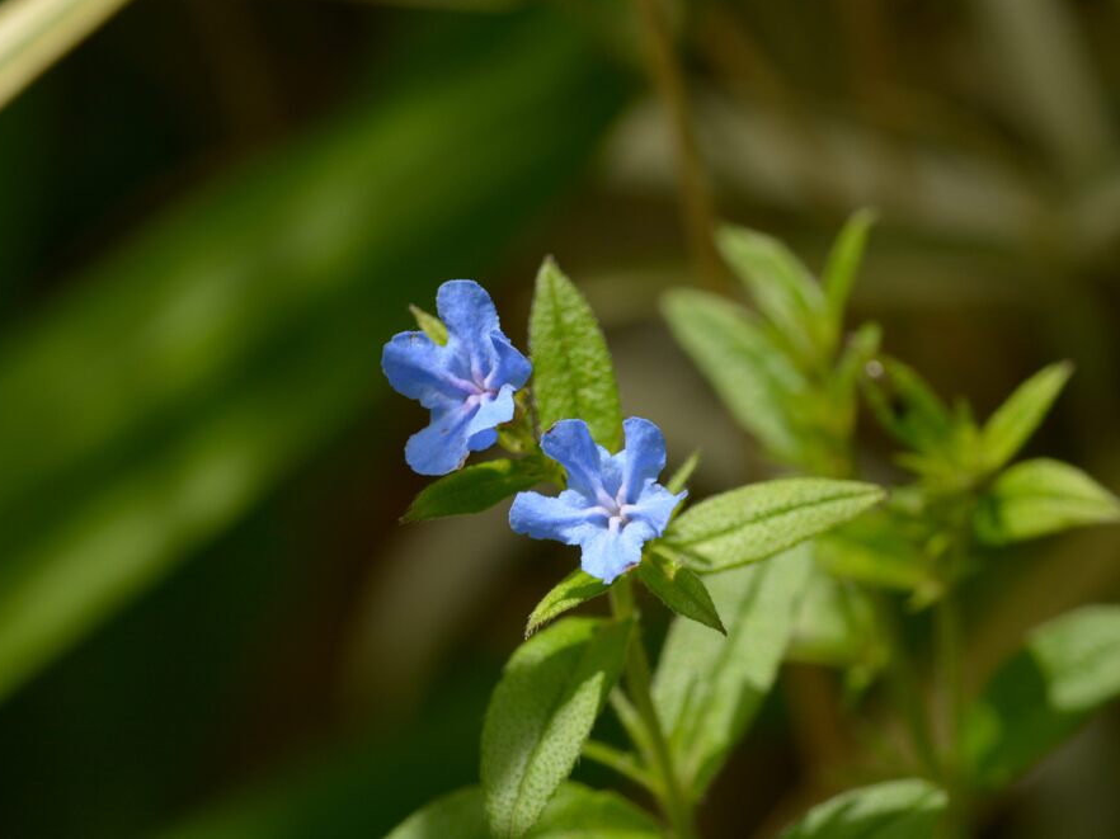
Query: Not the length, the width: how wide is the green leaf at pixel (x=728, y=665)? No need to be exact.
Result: Approximately 11 millimeters.
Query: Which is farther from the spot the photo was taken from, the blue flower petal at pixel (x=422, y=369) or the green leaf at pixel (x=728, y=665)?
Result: The green leaf.
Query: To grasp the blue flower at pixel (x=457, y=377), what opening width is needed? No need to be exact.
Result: Approximately 15 millimeters.
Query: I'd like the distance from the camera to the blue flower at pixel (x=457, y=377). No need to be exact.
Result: Approximately 195 millimeters.
